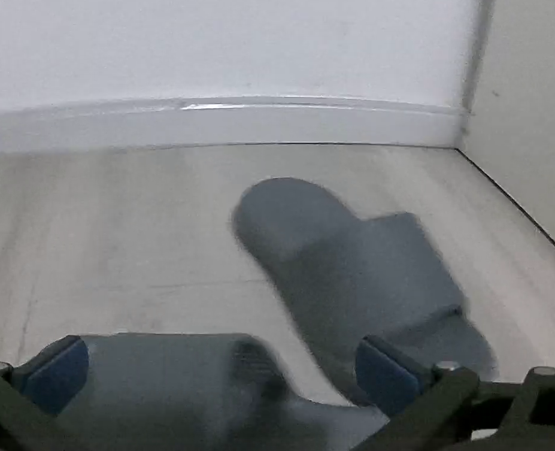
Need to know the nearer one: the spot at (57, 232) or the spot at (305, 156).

The spot at (57, 232)

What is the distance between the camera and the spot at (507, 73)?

50.8 cm

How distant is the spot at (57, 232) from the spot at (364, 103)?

39.2 cm

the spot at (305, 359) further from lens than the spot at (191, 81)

Nope

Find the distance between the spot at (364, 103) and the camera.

54.4 cm

